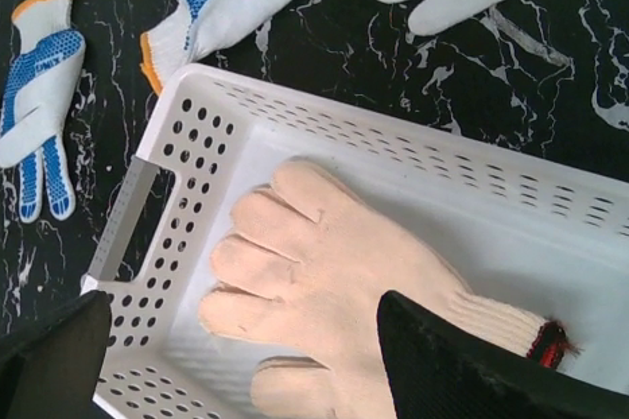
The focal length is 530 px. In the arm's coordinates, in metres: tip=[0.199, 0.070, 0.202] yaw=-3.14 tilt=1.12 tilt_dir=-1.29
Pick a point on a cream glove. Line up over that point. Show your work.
Cream glove: pixel (310, 262)
Spot straight below the gripper: (406, 318)
Gap right in the picture ≈ -0.055 m
Gap up in the picture ≈ 0.035 m
Picture right, in the arm's axes = (cos(yaw), sin(yaw)) = (cos(-3.14), sin(-3.14)) = (-1.000, -0.002)
Picture up, in the arm's axes = (-sin(yaw), cos(yaw)) = (0.002, -1.000)
Move = gap right · picture right + gap up · picture up = -0.055 · (-1.000, -0.002) + 0.035 · (0.002, -1.000) = (0.055, -0.035) m
New position = tip + move = (0.199, 0.070) + (0.055, -0.035) = (0.254, 0.035) m
Distance to move = √(0.055² + (-0.035)²) = 0.065 m
Lined up already (within 0.02 m)? 0.065 ≥ 0.02, so no
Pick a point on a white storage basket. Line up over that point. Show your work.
White storage basket: pixel (567, 244)
Spot straight below the gripper: (406, 318)
Gap right in the picture ≈ 0.087 m
Gap up in the picture ≈ 0.037 m
Picture right, in the arm's axes = (cos(yaw), sin(yaw)) = (cos(-3.14), sin(-3.14)) = (-1.000, -0.002)
Picture up, in the arm's axes = (-sin(yaw), cos(yaw)) = (0.002, -1.000)
Move = gap right · picture right + gap up · picture up = 0.087 · (-1.000, -0.002) + 0.037 · (0.002, -1.000) = (-0.087, -0.037) m
New position = tip + move = (0.199, 0.070) + (-0.087, -0.037) = (0.112, 0.033) m
Distance to move = √((-0.087)² + (-0.037)²) = 0.095 m
Lined up already (within 0.02 m)? 0.095 ≥ 0.02, so no
